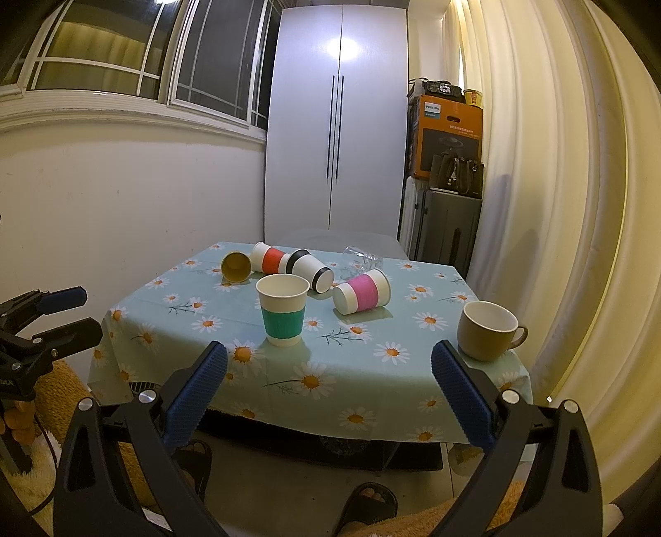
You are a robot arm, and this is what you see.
| the plain brown cup at (236, 267)–the teal-sleeved paper cup at (283, 310) distance | 280 millimeters |
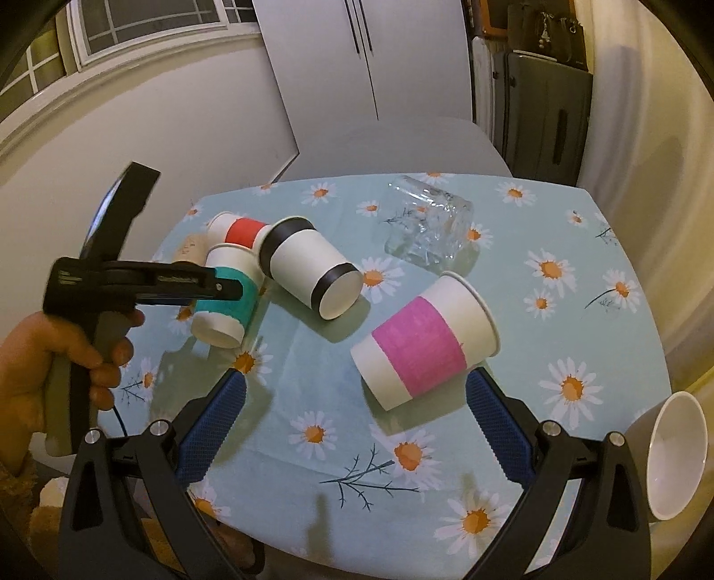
| the pink-banded cup at (424, 344)–the spot at (213, 92) distance | 1238 millimeters |
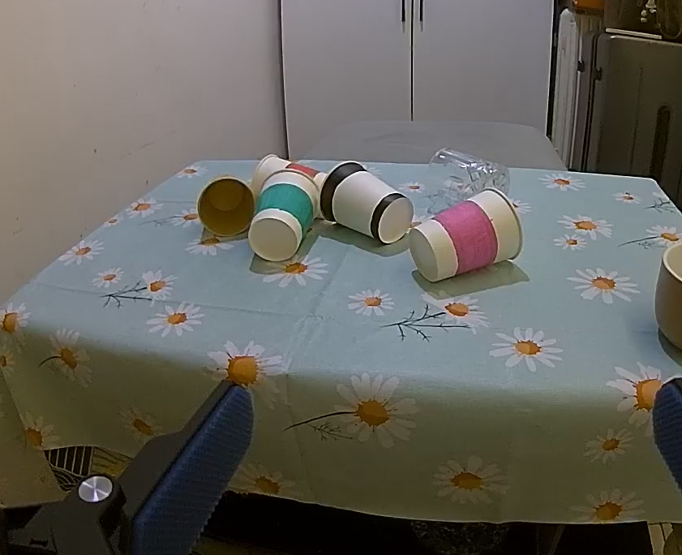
| the bench at (374, 359)–the spot at (651, 447) distance | 224 millimeters |
